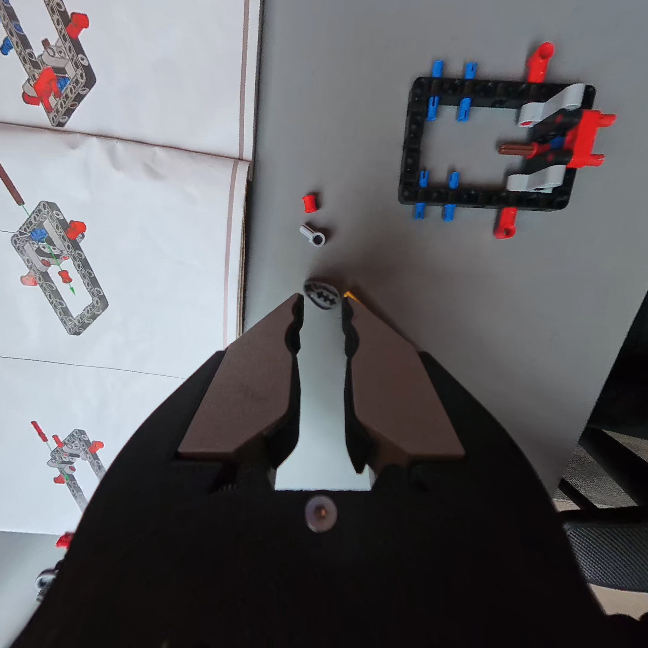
Q: How far into the scene is pixel <574, 99>, counting from the camera? (in inches)
A: 4.7
Q: Which of these two is further from the camera: pixel <181, 86>, pixel <11, 323>?
A: pixel <11, 323>
Q: From the camera, how far is pixel <236, 444>? (in inches)
A: 2.6
Q: Verify: pixel <10, 477> has smaller depth from the camera than pixel <632, 563>.
A: yes
Q: Pixel <304, 331> closer than 20 inches to the lens?
A: yes
